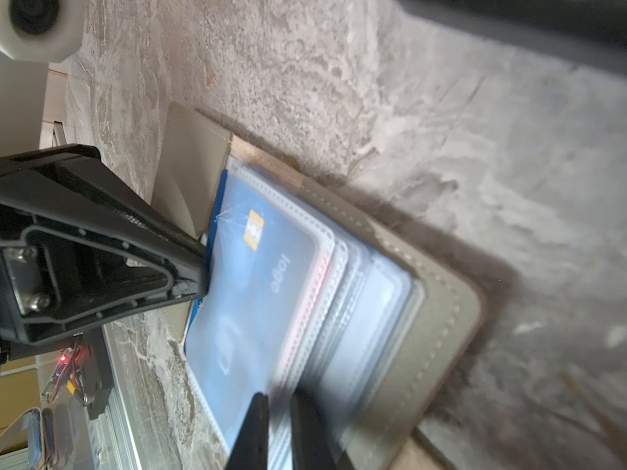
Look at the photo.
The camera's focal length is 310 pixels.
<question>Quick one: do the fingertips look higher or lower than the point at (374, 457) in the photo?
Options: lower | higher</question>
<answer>higher</answer>
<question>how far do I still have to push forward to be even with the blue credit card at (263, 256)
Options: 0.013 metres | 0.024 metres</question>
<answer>0.024 metres</answer>
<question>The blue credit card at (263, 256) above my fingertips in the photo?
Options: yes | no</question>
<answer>yes</answer>
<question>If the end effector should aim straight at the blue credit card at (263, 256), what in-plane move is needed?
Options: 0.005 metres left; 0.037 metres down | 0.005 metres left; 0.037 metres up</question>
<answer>0.005 metres left; 0.037 metres up</answer>
